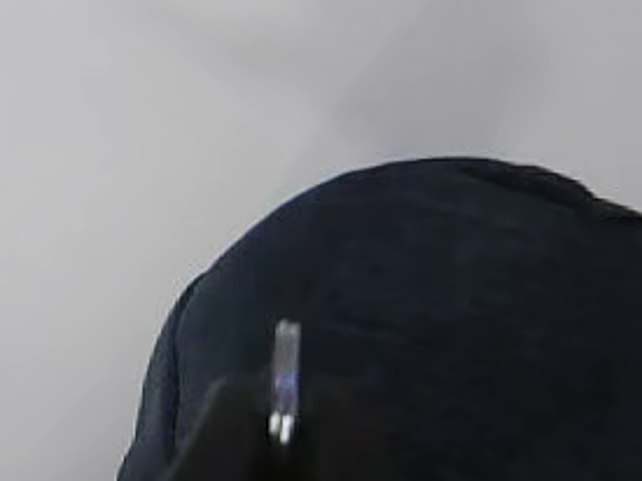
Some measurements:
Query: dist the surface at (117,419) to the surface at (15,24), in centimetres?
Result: Close to 14.8 cm.
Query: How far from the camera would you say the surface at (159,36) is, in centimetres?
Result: It's 41.0 cm away.
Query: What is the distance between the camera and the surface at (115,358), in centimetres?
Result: Roughly 37.0 cm from the viewpoint.
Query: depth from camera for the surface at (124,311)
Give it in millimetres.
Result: Approximately 375 mm.
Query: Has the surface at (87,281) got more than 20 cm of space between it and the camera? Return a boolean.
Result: true
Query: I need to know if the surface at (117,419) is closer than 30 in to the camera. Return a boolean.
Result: true
